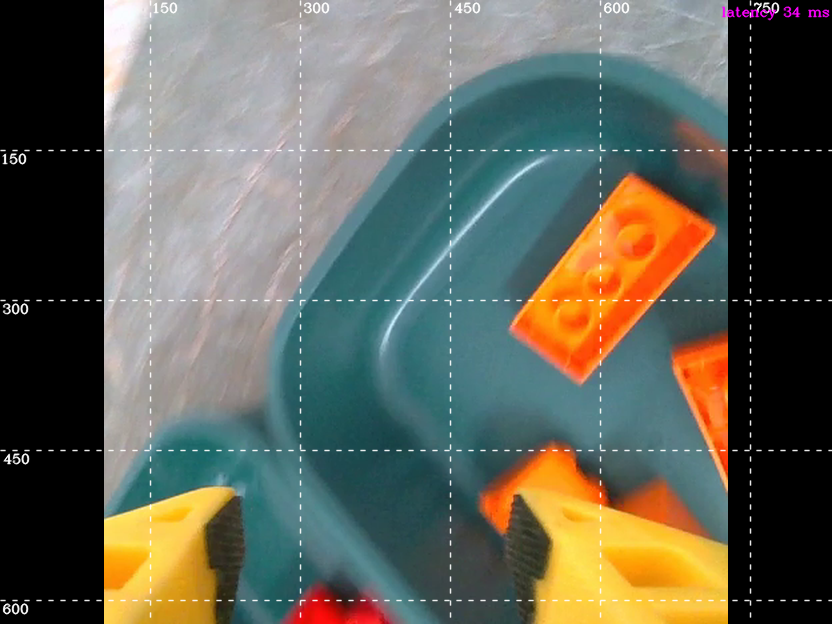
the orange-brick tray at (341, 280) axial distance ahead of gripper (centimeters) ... 9.6
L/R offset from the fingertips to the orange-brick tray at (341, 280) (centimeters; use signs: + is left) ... 1.1
